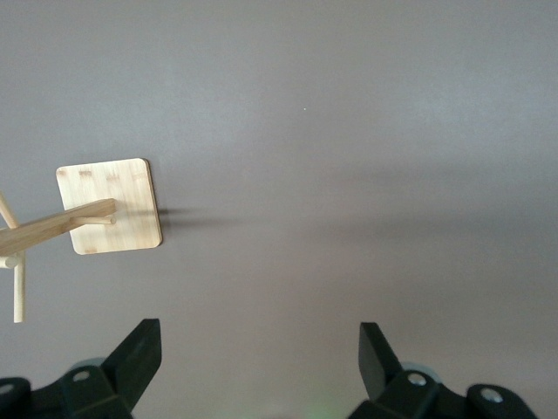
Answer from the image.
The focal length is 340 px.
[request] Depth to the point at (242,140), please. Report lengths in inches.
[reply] 22.9
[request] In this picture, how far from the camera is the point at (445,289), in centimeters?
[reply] 63.5
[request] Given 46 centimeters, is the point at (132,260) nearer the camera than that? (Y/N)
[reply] N.
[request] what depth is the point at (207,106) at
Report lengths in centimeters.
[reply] 57.0
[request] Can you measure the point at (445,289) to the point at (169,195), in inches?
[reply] 21.3
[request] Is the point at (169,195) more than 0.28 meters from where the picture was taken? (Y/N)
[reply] Y.
